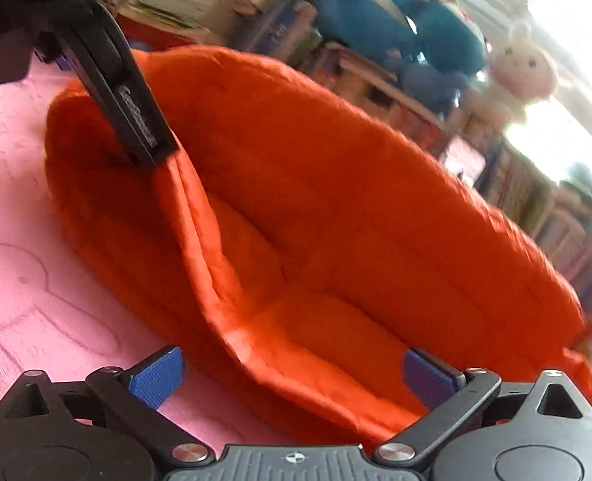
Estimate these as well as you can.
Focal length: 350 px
From where this photo was taken, how far away is the spot at column 526, row 148? I'd estimate 21.8 inches.
Which has the lower depth value, the spot at column 543, row 436 or the spot at column 565, row 257? The closer one is the spot at column 543, row 436.
What distance separates the spot at column 342, row 110 from the camera? Roughly 8.8 inches.
